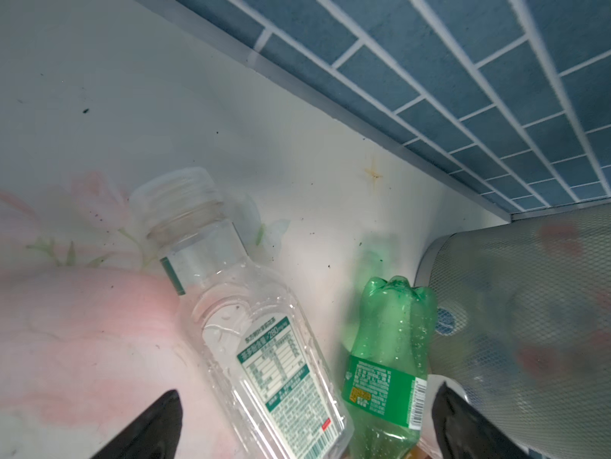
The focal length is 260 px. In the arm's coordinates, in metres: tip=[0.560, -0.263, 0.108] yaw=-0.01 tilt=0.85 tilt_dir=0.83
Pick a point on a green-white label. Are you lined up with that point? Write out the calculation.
Green-white label: at (251, 337)
Going straight down, the gripper lands at: (262, 376)
Gap right in the image ≈ -0.005 m
Gap up in the image ≈ 0.017 m
Image right, in the arm's axes = (cos(yaw), sin(yaw)) = (cos(-0.01), sin(-0.01)) = (1.000, -0.010)
Image up, in the arm's axes = (-sin(yaw), cos(yaw)) = (0.010, 1.000)
Move = gap right × image right + gap up × image up = -0.005 × (1.000, -0.010) + 0.017 × (0.010, 1.000) = (-0.005, 0.017) m
Goal = tip + move = (0.560, -0.263) + (-0.005, 0.017) = (0.555, -0.246) m
Length of the move = √((-0.005)² + 0.017²) = 0.018 m
Lined up (within 0.02 m)? 0.018 < 0.02, so yes
